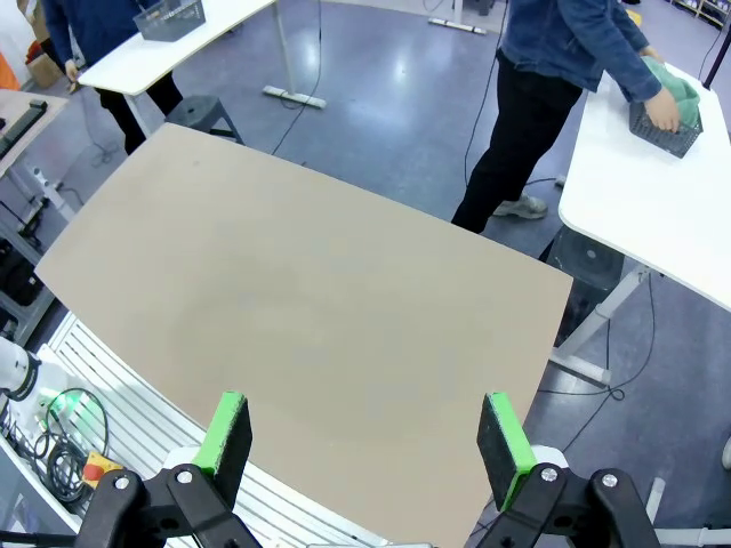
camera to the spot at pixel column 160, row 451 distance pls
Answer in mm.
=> 779 millimeters
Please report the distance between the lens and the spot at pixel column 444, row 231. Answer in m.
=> 0.847 meters
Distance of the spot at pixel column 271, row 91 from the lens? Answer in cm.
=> 251.9 centimeters
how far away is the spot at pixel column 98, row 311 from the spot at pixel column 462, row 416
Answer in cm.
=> 79.1 centimeters
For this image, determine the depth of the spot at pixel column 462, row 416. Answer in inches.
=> 26.1 inches
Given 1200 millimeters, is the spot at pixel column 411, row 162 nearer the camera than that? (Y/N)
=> N
